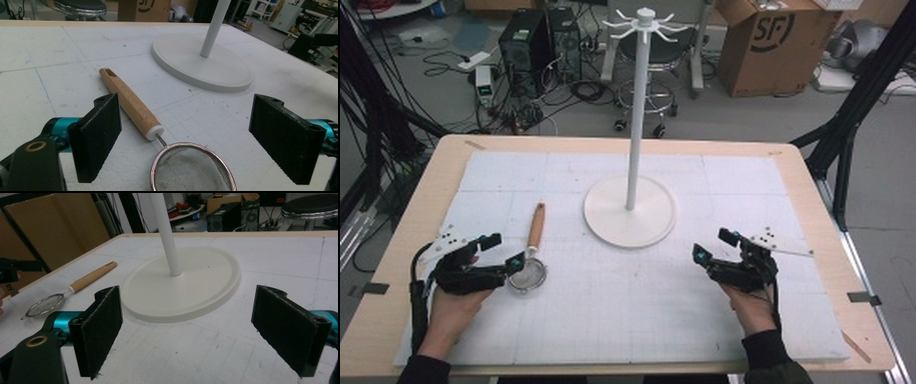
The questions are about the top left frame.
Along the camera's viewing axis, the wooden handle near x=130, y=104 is 183 millimetres out.
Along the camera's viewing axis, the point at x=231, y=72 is 323 millimetres out.
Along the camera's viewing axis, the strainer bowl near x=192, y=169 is 161 millimetres out.
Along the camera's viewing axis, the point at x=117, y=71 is 255 millimetres out.
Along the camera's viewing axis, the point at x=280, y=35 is 3962 millimetres out.
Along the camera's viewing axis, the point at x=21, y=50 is 234 millimetres out.
